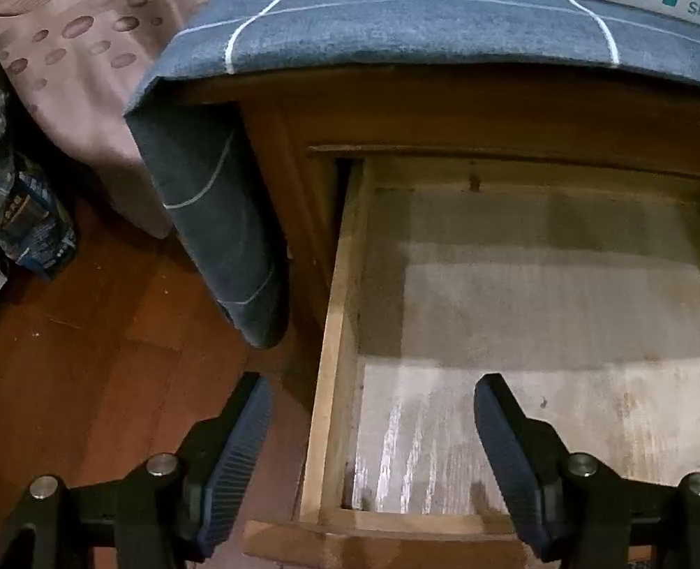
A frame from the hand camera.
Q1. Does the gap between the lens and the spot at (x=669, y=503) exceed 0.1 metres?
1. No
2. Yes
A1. 1. No

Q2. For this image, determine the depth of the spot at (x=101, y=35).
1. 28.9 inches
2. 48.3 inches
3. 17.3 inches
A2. 3. 17.3 inches

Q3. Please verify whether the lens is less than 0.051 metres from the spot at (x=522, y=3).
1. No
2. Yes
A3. 1. No

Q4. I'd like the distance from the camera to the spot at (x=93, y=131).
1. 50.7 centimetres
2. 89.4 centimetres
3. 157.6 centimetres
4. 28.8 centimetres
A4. 1. 50.7 centimetres

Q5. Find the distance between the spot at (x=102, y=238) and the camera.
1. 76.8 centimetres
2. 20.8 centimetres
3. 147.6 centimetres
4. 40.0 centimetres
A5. 1. 76.8 centimetres

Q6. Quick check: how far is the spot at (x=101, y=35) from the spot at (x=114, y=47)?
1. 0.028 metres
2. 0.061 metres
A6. 1. 0.028 metres

